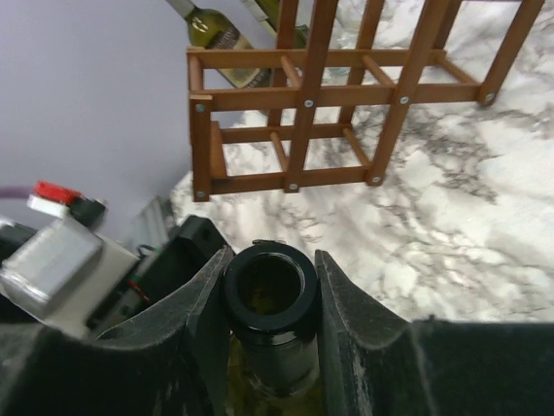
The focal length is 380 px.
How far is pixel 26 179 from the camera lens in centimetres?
75.6

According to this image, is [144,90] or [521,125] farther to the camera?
[144,90]

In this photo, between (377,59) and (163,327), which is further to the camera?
(377,59)

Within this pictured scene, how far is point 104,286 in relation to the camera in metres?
0.227

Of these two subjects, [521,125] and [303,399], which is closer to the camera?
[303,399]

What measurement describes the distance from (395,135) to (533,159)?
5.44 inches

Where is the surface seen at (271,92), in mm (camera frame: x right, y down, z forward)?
(-5, -112, 372)

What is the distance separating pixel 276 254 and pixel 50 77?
0.727m

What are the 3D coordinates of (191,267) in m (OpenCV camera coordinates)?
(-0.058, 0.041, 0.263)

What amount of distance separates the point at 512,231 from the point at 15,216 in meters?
0.860

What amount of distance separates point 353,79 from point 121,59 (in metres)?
0.452

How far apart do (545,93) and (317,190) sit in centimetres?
29.0

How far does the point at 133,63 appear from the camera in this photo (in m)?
0.718

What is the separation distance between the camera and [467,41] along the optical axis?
0.494 meters

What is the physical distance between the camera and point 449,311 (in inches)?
13.50

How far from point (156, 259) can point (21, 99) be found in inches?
24.52

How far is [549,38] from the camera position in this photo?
0.414 metres

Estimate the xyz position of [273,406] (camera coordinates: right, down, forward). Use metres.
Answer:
(-0.001, 0.091, 0.173)

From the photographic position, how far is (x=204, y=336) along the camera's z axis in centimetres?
9.5

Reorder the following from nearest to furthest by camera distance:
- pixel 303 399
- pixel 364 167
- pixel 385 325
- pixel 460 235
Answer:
pixel 385 325
pixel 303 399
pixel 460 235
pixel 364 167

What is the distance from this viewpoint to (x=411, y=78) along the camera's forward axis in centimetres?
37.8

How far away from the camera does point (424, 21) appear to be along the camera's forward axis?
343 mm

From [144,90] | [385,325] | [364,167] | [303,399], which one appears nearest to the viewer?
[385,325]
